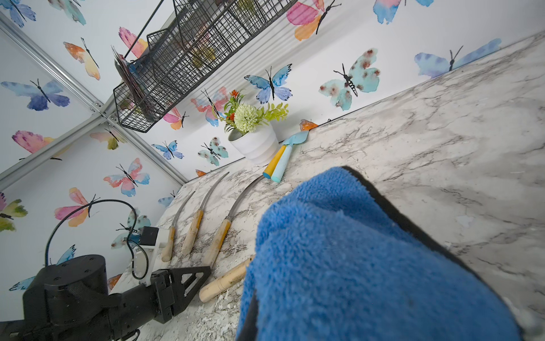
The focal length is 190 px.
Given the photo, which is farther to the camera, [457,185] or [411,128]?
[411,128]

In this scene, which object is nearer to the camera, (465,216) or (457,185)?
(465,216)

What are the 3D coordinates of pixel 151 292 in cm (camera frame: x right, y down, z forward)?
(-19.0, 17.9, 29.6)

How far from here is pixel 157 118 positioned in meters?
0.52

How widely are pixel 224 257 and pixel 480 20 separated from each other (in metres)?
0.66

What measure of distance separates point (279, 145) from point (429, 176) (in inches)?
15.46

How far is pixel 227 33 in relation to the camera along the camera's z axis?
44.9 centimetres

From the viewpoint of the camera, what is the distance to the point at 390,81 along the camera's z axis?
453 mm

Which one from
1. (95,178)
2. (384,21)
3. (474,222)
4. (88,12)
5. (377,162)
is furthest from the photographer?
(95,178)

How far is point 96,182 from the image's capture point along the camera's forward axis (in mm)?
678

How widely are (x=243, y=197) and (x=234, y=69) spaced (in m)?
0.33

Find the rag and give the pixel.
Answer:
[353,251]

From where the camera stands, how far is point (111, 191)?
70.7 cm

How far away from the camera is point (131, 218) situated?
0.74 meters

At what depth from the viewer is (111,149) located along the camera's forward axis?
0.73m

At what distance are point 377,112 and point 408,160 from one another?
15.9 cm

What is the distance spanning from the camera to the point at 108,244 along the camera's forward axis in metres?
0.67

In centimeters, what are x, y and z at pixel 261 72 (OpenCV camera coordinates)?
(-3.5, -24.7, 52.4)
